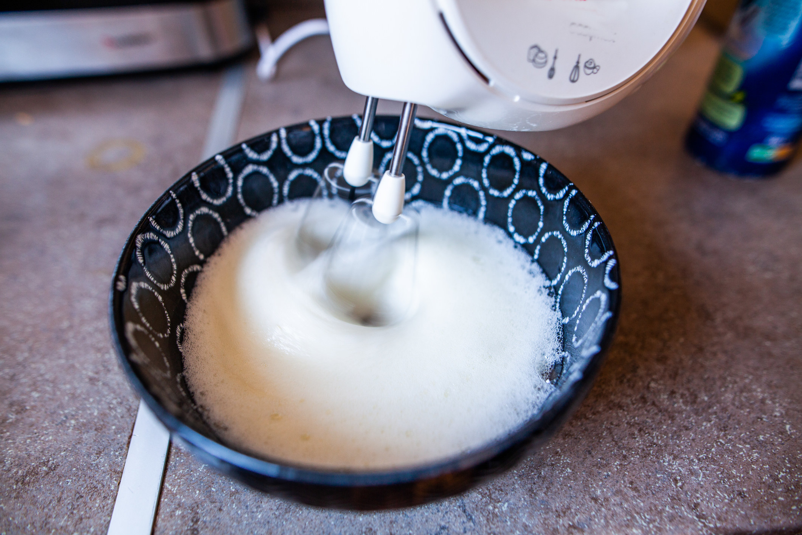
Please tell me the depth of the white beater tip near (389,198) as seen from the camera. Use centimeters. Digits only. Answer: 21.1
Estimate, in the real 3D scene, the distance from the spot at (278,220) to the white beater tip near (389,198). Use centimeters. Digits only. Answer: 8.7
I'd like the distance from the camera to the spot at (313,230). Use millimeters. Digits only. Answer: 276
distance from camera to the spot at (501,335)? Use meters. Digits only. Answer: 0.233
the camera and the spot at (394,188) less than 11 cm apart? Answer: No
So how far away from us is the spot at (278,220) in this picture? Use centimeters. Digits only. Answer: 27.8
